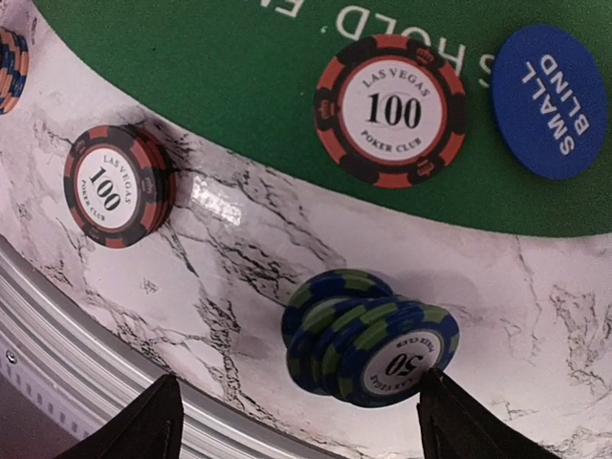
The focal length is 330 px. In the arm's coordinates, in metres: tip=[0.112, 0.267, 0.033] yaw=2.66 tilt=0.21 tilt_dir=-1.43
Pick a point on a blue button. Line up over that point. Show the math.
Blue button: pixel (547, 80)
Going straight down, the gripper lands at: (302, 393)
Offset right in the image ≈ 0.073 m
Offset up in the image ≈ 0.098 m
Image right, in the arm's axes = (cos(yaw), sin(yaw)) = (cos(2.66), sin(2.66)) = (-0.886, 0.463)
Image up, in the arm's axes = (-sin(yaw), cos(yaw)) = (-0.463, -0.886)
Move = offset right * image right + offset up * image up = 0.073 * (-0.886, 0.463) + 0.098 * (-0.463, -0.886) = (-0.110, -0.053) m
Goal = tip + move = (0.112, 0.267) + (-0.110, -0.053) = (0.002, 0.214) m
Length of the move = sqrt((-0.110)^2 + (-0.053)^2) = 0.122 m
Lined up to begin with (within 0.02 m)? 0.122 >= 0.02, so no
